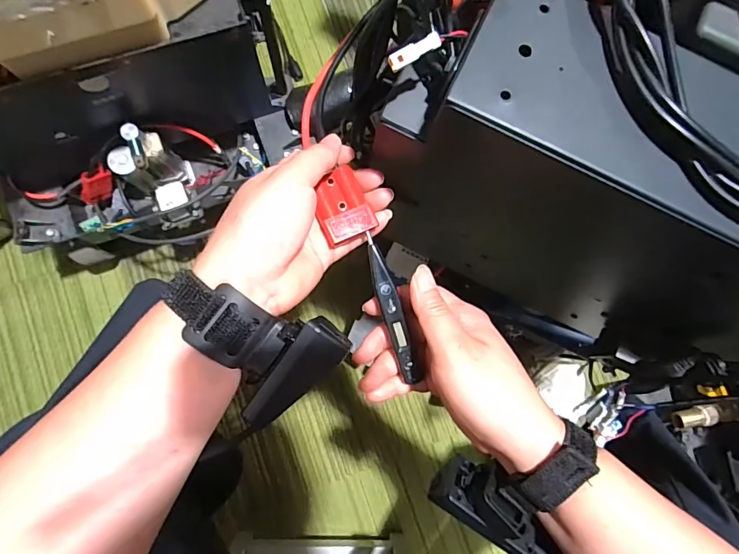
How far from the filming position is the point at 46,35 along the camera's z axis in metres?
0.356

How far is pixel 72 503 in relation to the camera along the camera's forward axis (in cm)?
19.5

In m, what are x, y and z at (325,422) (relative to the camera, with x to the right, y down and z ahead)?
(-0.076, 0.251, 0.757)

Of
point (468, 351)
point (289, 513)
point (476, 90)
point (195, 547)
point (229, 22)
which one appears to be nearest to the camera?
point (476, 90)

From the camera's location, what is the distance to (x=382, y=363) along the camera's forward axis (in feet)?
0.993

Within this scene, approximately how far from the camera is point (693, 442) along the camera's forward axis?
2.325 ft

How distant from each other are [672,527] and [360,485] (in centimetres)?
58.7

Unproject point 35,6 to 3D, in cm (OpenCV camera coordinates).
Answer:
(-24.9, -20.2, 32.7)

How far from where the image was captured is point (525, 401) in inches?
9.76

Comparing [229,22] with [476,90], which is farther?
[229,22]

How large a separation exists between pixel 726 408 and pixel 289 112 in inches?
31.17

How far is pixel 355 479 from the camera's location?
2.479ft

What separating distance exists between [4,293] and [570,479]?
90.8 cm

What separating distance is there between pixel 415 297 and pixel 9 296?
81.1 cm

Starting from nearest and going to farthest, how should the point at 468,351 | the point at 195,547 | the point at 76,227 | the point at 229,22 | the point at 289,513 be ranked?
the point at 468,351 → the point at 195,547 → the point at 229,22 → the point at 76,227 → the point at 289,513

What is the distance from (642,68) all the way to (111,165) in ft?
1.928

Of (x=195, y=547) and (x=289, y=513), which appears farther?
(x=289, y=513)

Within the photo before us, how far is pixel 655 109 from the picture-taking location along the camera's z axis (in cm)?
20.7

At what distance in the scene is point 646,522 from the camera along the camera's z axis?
0.242 metres

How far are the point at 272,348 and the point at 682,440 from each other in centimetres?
75.9

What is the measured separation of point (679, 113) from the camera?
20.4 cm

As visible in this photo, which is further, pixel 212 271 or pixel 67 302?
pixel 67 302

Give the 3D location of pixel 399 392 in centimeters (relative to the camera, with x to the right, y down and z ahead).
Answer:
(2.1, 8.1, 30.6)
